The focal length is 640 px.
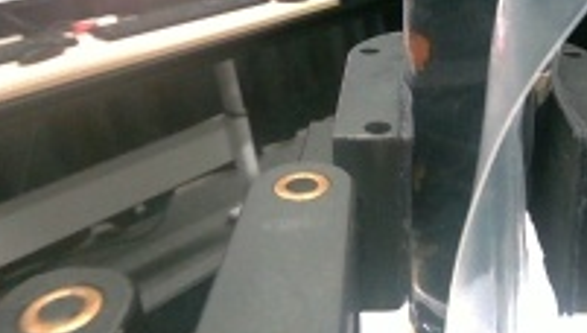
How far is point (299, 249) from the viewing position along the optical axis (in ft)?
0.224

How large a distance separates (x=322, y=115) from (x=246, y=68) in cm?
43.6

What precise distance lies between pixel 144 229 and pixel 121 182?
45.9 cm

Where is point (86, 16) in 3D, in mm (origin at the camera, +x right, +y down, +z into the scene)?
(-530, -398, 1767)

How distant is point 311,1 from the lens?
1.614 meters

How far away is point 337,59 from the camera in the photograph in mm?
2783

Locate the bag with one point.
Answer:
[492,36]

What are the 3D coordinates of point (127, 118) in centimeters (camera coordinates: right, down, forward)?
(-53.5, -16.6, 225.0)

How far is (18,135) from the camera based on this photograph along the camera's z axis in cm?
205.0

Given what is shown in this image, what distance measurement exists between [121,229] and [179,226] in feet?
0.709

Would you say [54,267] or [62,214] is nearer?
[62,214]

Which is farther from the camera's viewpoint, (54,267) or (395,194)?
(54,267)

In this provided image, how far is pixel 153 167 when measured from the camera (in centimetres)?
192.7

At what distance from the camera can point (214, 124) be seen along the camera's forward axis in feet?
6.557

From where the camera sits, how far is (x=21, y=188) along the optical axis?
2082mm

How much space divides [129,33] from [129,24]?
47 mm

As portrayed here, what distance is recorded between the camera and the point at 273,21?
140.8 centimetres

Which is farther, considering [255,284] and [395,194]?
[395,194]
